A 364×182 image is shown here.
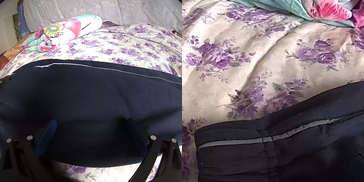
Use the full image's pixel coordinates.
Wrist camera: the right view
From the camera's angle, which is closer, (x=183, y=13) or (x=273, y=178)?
(x=273, y=178)

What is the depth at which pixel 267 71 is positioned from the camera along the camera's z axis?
187 mm

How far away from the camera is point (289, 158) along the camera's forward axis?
11.7 centimetres

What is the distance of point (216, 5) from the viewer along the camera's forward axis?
10.17 inches

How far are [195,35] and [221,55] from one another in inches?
1.60

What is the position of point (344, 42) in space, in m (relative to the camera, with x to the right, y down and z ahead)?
(0.080, -0.055, 0.227)

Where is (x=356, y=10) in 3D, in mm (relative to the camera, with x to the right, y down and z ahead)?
(108, -104, 248)

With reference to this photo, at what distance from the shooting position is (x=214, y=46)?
0.206m

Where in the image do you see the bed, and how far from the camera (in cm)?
(230,62), 19.3 cm

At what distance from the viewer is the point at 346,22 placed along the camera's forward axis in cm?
25.3

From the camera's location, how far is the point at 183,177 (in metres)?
0.121

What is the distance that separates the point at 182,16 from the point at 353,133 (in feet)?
0.739

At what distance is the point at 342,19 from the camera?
0.247 meters

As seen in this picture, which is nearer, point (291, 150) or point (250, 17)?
point (291, 150)

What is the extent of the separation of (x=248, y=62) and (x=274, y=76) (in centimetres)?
3.0

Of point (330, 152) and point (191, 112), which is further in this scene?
point (191, 112)

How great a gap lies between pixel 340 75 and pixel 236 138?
0.379 ft

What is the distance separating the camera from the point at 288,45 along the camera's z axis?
216 millimetres
